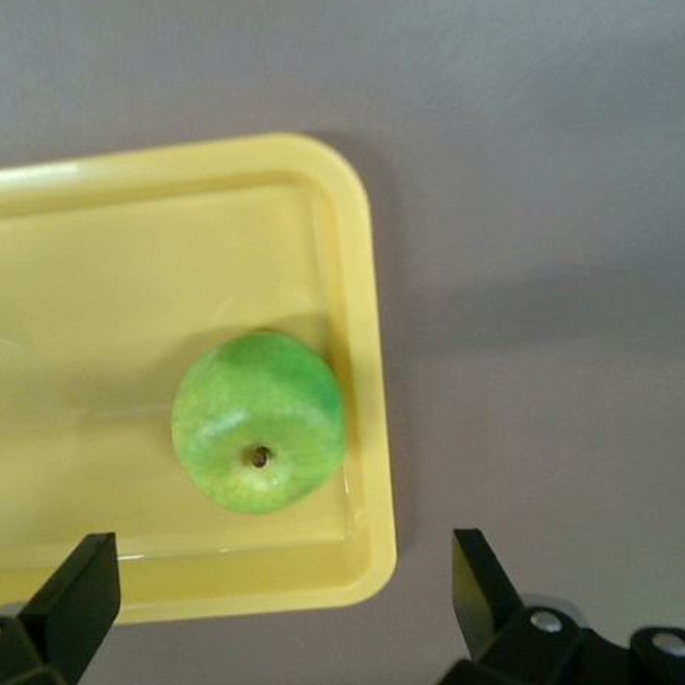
1. Which side of the fingers is the green apple seen at 258,431 on, and how far over?
1.5 centimeters left
2. Test item: indicate whether the tray seen at 37,304 is located left or right of the gripper.
A. right
B. left
B.
3. Looking through the gripper camera, what's the vertical distance between the gripper's aim line and the tray seen at 37,304?
A. 6.1 centimeters down
B. 6.1 centimeters up
B.
4. Along the gripper's axis, how far is the tray seen at 37,304 ahead of the jaws?
A. 60.3 centimeters
B. 12.9 centimeters
C. 27.9 centimeters
D. 6.0 centimeters
B.
5. Along the gripper's pointing direction, how far is the fingertip plane from the green apple seen at 258,431?
A. 7.1 centimeters
B. 29.5 centimeters
C. 14.5 centimeters
A.
